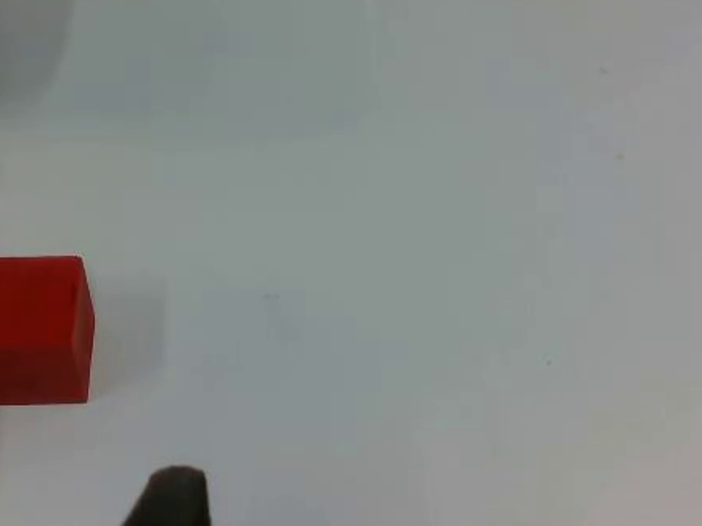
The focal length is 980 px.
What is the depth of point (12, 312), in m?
0.412
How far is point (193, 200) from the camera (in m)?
0.525
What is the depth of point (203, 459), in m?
0.425
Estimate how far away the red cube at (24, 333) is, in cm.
44.3
